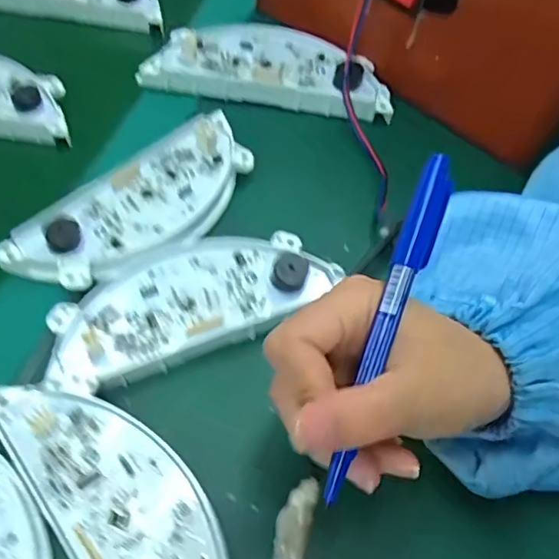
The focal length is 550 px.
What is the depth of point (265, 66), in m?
0.400
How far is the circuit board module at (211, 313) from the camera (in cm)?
31.4
